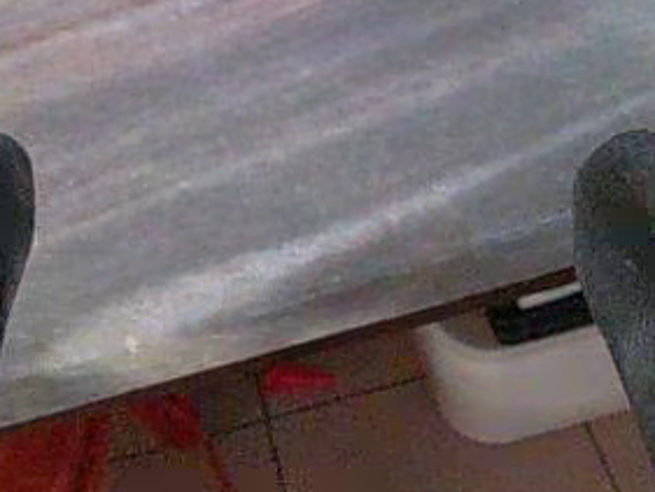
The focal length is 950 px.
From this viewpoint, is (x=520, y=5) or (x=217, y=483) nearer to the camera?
(x=520, y=5)

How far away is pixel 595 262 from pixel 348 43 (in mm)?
97

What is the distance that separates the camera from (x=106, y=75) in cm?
18.5

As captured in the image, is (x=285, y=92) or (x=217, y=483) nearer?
(x=285, y=92)

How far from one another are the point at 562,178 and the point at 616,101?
19mm

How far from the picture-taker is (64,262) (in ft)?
0.53

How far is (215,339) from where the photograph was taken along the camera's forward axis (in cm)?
15.5

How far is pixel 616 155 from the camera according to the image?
97 millimetres

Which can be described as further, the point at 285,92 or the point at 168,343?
the point at 285,92

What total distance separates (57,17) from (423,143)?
88mm

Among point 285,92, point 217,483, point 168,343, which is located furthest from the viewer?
point 217,483

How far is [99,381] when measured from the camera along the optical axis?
157 mm

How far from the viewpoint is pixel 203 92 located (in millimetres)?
179

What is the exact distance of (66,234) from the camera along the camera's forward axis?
164mm

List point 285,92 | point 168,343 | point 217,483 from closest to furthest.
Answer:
point 168,343, point 285,92, point 217,483

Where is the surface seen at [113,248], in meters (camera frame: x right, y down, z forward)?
(-0.037, 0.000, 0.161)

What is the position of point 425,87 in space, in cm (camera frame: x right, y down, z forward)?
(1.8, -2.9, 17.3)

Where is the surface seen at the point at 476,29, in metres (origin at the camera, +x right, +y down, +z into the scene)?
(0.028, -0.042, 0.180)

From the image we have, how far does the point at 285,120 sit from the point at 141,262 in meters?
0.04

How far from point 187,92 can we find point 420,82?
4.5cm

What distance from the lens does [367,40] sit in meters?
0.18

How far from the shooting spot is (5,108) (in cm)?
18.3

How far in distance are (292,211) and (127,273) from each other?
1.18 inches
